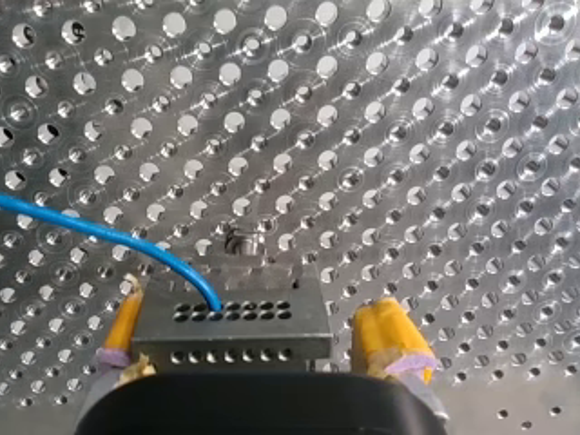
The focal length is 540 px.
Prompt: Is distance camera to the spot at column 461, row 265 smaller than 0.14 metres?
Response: No.

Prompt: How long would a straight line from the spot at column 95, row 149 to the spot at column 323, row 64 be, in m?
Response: The spot at column 95, row 149 and the spot at column 323, row 64 sit about 0.105 metres from each other.

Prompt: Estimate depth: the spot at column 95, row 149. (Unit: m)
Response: From where the picture was taken, the spot at column 95, row 149 is about 0.236 metres away.

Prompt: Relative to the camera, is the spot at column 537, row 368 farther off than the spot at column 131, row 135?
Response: Yes.

